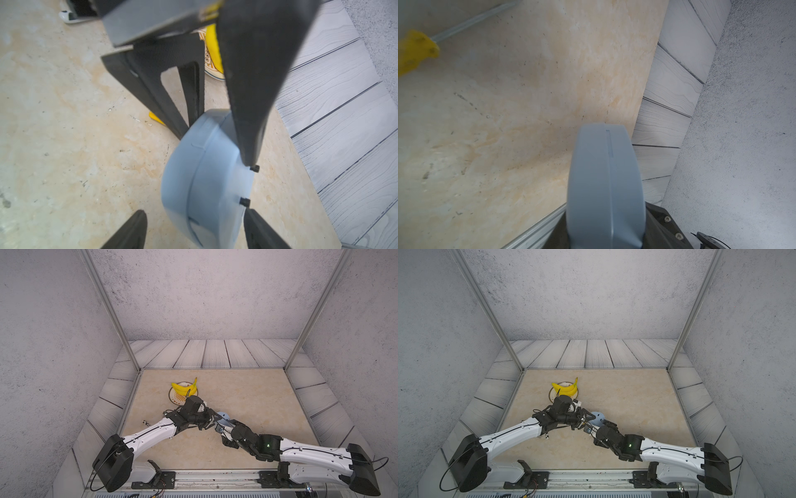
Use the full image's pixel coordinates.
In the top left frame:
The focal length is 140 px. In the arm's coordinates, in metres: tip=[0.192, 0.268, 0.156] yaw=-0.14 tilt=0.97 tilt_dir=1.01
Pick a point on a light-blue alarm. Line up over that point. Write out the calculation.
Light-blue alarm: pixel (204, 183)
Spot straight below the gripper: (147, 201)
Error right in the image ≈ -0.011 m (measured parallel to the ground, though from here the point appears right of the landing spot)
Error up in the image ≈ 0.015 m
Image right, in the arm's axes = (cos(yaw), sin(yaw)) = (cos(-0.14), sin(-0.14)) = (0.990, -0.140)
Image up, in the arm's axes = (-sin(yaw), cos(yaw)) = (0.140, 0.990)
Move = error right × image right + error up × image up = -0.011 × (0.990, -0.140) + 0.015 × (0.140, 0.990) = (-0.009, 0.016) m
New position = tip + move = (0.192, 0.268) + (-0.009, 0.016) = (0.183, 0.284) m
Distance to move = √((-0.009)² + 0.016²) = 0.018 m
Lined up before the move (within 0.02 m)? 0.018 < 0.02, so yes
